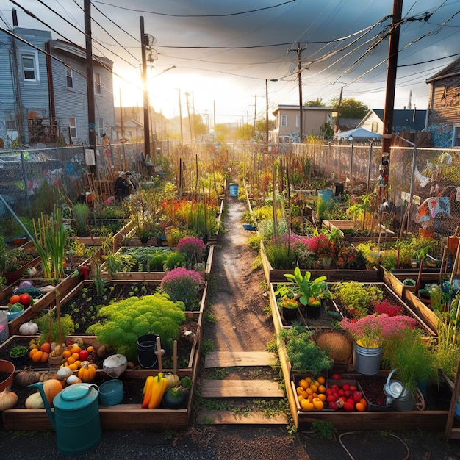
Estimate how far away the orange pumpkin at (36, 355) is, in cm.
462.5
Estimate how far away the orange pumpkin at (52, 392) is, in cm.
391.4
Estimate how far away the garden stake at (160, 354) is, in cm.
402.7
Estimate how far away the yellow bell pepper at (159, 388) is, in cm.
390.8
